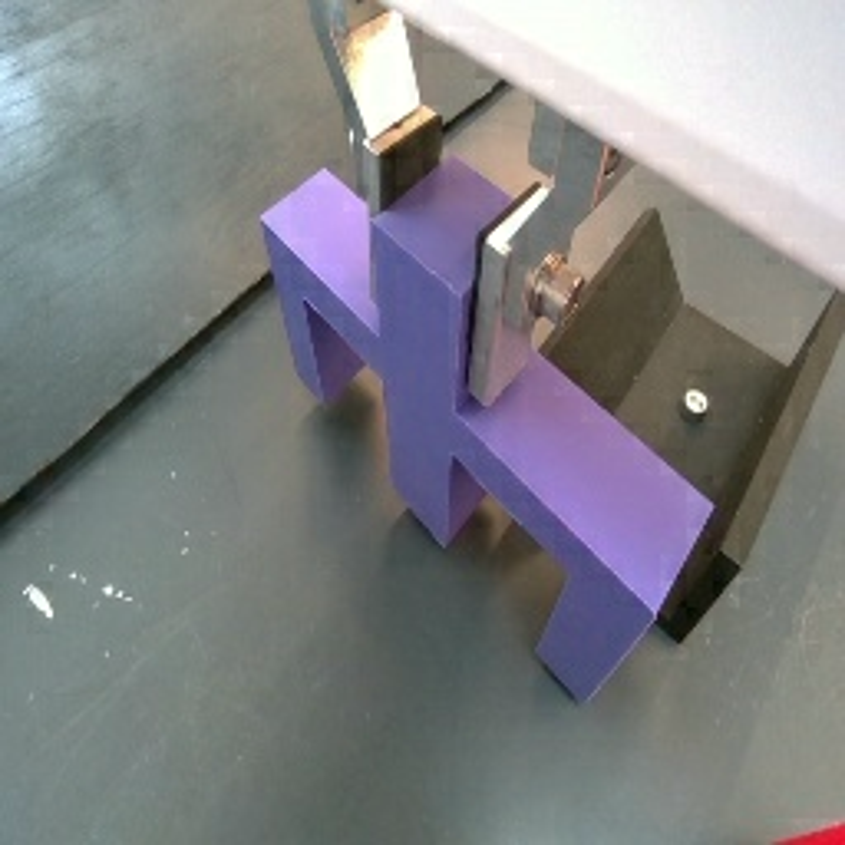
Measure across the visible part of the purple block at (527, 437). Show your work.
Actual size ≈ 16.6 cm
Opposite edges: (313, 179), (661, 598)
Size in pixels = √((661 − 313)² + (598 − 179)²) = 545 px
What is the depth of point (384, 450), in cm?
23.3
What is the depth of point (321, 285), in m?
0.185
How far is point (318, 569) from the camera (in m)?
0.207
